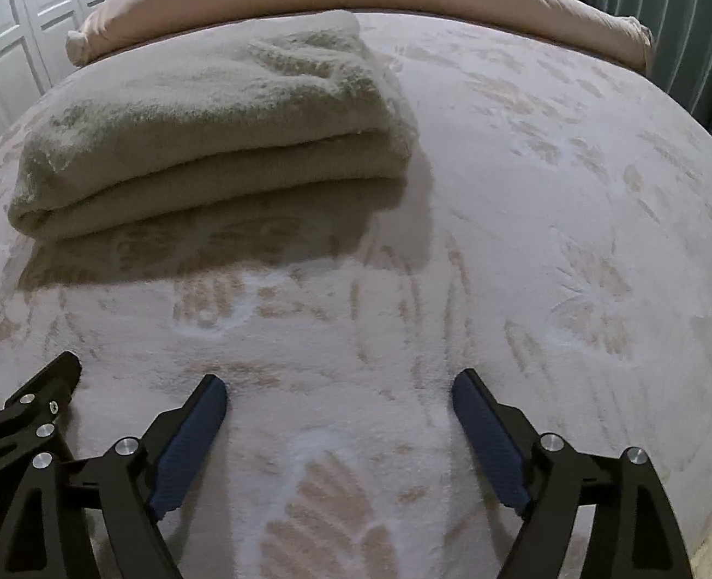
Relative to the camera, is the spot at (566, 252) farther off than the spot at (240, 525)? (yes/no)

Yes

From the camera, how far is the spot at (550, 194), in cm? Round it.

~18 cm

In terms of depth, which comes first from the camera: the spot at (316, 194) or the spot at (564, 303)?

The spot at (564, 303)

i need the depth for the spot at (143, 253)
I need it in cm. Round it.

~15 cm

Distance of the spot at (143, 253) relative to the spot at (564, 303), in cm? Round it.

~21 cm

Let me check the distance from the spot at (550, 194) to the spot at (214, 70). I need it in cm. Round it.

~21 cm

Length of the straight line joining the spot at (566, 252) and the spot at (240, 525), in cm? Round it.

~19 cm

